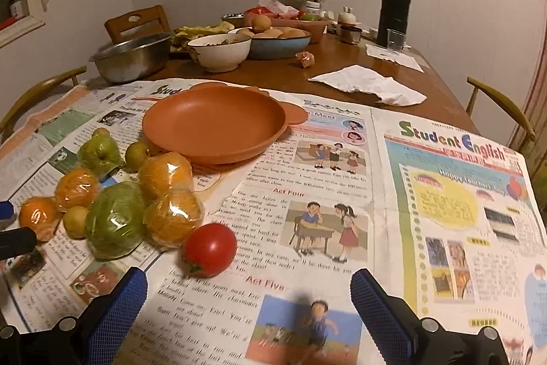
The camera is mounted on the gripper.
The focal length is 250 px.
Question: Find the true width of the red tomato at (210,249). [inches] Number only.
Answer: 1.3

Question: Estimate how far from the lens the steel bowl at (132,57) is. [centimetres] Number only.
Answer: 37.1

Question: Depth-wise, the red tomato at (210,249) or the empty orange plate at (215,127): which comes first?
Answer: red tomato

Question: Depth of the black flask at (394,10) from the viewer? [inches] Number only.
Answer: 21.2

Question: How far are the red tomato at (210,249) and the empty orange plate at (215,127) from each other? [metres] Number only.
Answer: 0.163

